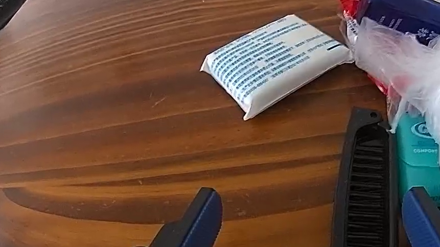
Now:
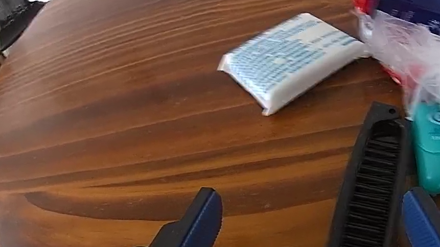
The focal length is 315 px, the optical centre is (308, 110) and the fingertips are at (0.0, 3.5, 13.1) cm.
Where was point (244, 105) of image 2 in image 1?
[223, 108]
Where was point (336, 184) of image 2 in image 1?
[316, 193]
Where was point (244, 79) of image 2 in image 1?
[225, 81]
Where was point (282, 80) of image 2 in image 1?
[263, 84]
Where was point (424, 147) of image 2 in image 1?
[406, 160]
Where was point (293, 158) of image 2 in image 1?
[272, 165]
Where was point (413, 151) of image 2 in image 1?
[396, 163]
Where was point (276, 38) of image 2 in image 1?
[259, 40]
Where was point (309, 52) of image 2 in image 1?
[292, 56]
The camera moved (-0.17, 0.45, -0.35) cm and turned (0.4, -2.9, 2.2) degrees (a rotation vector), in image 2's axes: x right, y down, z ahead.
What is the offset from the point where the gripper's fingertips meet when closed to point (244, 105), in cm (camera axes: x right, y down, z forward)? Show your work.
In image 1: (223, 108)
Lens distortion: small
Without the rotation = (223, 108) rotated by (-0.4, 2.9, -2.2) degrees = (240, 113)
Parallax in y = 113 - 105 = 8 px, too small to triangulate
Estimated depth: about 18.5 cm
Right of the camera = (x - centre x) * depth / focal length = (244 - 308) * 18.5 / 315 = -3.8 cm
Down from the camera = (y - centre y) * depth / focal length = (105 - 110) * 18.5 / 315 = -0.3 cm
Offset = (right, down, depth) - fingertips = (-3.8, -0.3, 18.5) - (0.0, 3.5, 13.1) = (-3.8, -3.8, 5.4) cm
If I closed now, would that point be between the fingertips? no
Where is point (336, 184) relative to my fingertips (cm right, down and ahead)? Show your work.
In image 1: (316, 193)
Lens distortion: small
Without the rotation = (316, 193) rotated by (-0.4, 2.9, -2.2) degrees = (335, 195)
Parallax in y = 195 - 184 = 11 px
Pixels from centre = 195 - 110 = 85 px
Depth = (focal length * move down - pixels from centre * move ahead) / parallax = (315 * 0.45 - 85 * (-0.35)) / 11 = (141.75 - (-29.75)) / 11 = 171.5 / 11 = 15.6 cm
Right of the camera = (x - centre x) * depth / focal length = (336 - 308) * 15.6 / 315 = 1.4 cm
Down from the camera = (y - centre y) * depth / focal length = (184 - 110) * 15.6 / 315 = 3.7 cm
Offset = (right, down, depth) - fingertips = (1.4, 3.7, 15.6) - (0.0, 3.5, 13.1) = (1.4, 0.2, 2.5) cm
If I closed now, would that point be between the fingertips? no
